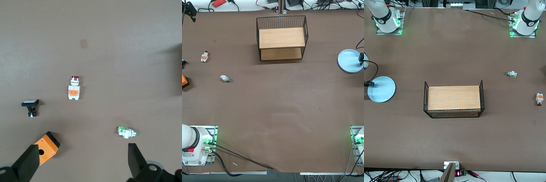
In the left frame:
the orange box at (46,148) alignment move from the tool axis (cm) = left: 15.0 / down: 16.3
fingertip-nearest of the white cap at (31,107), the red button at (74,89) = red button
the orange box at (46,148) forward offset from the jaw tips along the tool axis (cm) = 32.9
